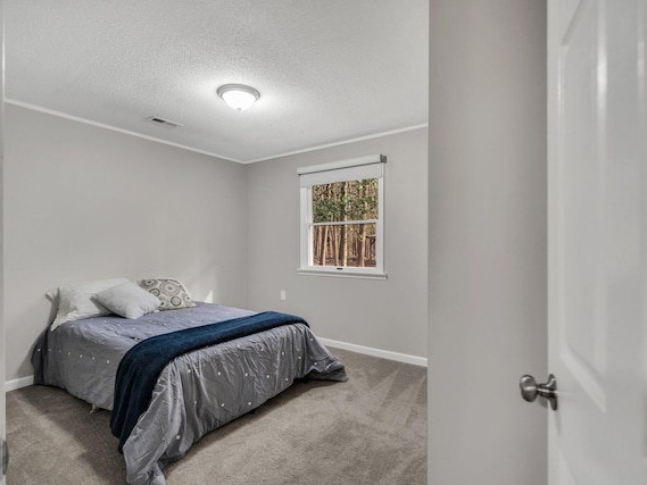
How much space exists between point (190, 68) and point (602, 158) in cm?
253

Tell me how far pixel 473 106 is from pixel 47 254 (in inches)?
144

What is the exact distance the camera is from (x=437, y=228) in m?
1.19

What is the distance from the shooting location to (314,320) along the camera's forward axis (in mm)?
4385

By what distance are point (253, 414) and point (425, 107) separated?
2.96 metres

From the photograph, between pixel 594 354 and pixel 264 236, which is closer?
pixel 594 354

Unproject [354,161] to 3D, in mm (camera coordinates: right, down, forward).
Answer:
(353, -940, 3989)

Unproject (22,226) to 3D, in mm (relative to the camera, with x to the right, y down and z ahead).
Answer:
(-2640, -140, 2927)

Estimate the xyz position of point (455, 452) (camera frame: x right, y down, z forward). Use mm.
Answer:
(436, 697, 1146)

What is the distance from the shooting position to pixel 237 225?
16.1 ft

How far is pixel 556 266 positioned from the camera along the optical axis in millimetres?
783

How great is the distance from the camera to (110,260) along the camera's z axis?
352 centimetres

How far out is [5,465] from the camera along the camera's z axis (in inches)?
19.1

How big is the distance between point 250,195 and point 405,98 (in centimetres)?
279

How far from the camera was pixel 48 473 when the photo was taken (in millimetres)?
1841

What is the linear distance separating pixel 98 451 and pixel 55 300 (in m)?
1.73

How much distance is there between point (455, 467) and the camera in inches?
45.1

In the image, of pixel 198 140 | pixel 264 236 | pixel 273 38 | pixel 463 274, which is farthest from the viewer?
pixel 264 236

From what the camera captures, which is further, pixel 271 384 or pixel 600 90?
pixel 271 384

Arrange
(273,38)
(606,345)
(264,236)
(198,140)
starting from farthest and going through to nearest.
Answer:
(264,236), (198,140), (273,38), (606,345)

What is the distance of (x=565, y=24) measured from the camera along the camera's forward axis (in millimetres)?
728

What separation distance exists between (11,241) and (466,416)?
3.63 m

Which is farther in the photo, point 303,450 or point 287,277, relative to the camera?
point 287,277
